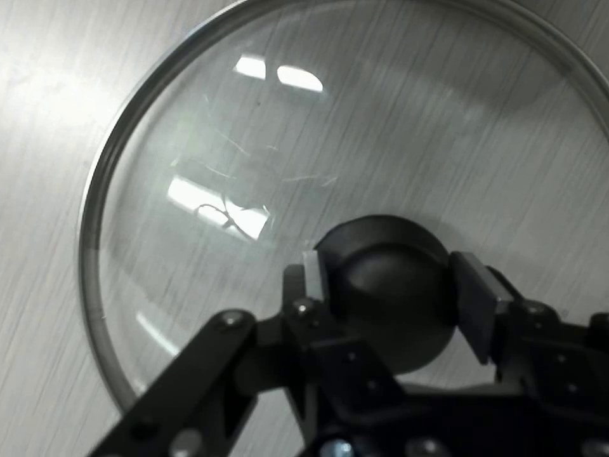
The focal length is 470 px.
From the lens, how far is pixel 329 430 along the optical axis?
0.09 m

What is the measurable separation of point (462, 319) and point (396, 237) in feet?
0.12

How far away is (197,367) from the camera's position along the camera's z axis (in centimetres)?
10.0

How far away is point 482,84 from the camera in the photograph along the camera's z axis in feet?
0.65

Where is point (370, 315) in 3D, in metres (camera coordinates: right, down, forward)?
(0.022, 0.029, 0.153)

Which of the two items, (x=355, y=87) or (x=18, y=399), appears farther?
(x=18, y=399)

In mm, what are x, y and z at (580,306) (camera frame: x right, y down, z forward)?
(124, 35, 211)

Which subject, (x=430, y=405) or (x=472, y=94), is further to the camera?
(x=472, y=94)

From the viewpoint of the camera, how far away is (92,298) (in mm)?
217

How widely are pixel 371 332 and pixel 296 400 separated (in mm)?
41

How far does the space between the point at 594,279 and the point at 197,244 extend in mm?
179

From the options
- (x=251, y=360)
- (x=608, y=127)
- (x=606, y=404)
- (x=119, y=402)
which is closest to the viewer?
(x=606, y=404)

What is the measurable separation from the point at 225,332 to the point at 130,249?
0.403ft

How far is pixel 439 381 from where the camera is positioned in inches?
8.63

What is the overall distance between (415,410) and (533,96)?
165 mm

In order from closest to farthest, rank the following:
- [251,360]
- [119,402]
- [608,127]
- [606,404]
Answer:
1. [606,404]
2. [251,360]
3. [608,127]
4. [119,402]

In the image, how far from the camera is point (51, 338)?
226 millimetres

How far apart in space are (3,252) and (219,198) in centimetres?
10.8

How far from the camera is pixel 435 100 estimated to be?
0.656ft

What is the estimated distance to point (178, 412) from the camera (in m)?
0.09

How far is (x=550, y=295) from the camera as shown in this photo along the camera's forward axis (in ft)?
0.69

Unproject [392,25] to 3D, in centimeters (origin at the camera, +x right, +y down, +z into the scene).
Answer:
(3.7, -8.6, 19.7)

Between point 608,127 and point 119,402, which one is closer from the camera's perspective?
point 608,127
